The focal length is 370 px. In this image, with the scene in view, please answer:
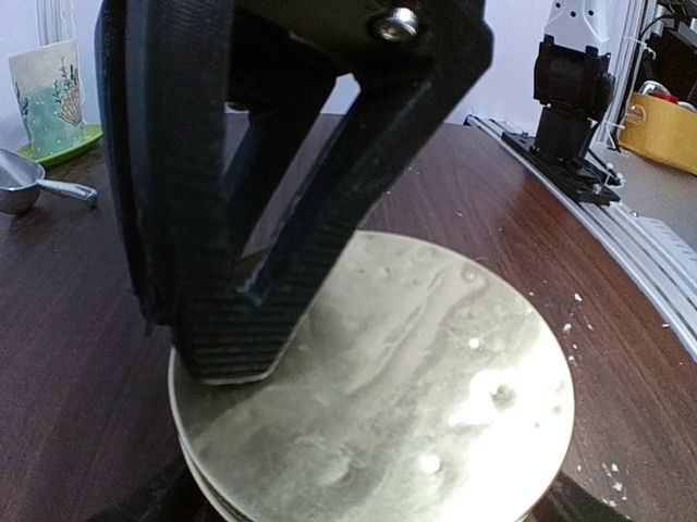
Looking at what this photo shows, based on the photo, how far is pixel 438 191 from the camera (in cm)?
29.2

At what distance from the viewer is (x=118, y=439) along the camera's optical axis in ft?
0.346

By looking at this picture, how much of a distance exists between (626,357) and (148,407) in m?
0.227

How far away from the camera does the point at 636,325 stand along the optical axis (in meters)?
0.175

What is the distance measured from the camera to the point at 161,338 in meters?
0.147

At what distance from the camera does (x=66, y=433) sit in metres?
0.102

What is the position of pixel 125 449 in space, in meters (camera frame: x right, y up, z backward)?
(-0.083, -0.064, -0.103)

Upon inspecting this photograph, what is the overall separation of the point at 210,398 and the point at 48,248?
0.769 ft

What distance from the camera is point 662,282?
8.42 inches

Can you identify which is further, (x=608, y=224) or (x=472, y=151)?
(x=472, y=151)

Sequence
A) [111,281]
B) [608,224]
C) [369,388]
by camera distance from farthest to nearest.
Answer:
[608,224]
[111,281]
[369,388]

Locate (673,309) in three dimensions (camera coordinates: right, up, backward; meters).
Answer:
(0.219, -0.026, -0.188)

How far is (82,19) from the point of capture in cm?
39.7

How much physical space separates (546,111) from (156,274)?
43.6 cm

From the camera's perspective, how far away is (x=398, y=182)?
0.989ft

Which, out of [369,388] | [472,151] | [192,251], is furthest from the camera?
[472,151]

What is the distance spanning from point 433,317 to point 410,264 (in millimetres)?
18

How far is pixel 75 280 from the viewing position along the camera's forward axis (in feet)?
0.564

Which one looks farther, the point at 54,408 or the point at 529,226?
the point at 529,226

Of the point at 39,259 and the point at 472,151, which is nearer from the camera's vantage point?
the point at 39,259

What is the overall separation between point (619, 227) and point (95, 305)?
401mm

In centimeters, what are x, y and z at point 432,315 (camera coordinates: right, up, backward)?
(1.7, -1.0, -8.1)
